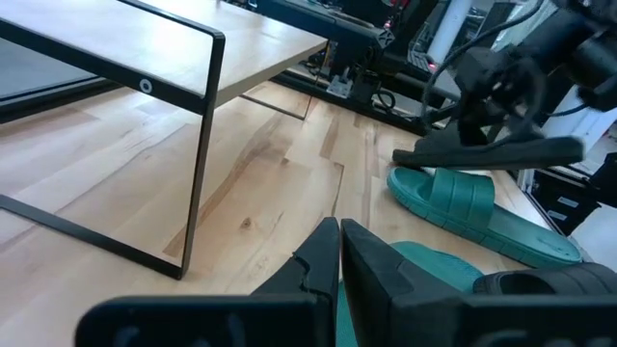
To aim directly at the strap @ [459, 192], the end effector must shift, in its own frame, down.
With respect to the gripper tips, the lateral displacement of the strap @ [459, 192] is 0.190 meters right.
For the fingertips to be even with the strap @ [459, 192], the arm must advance 0.294 meters.
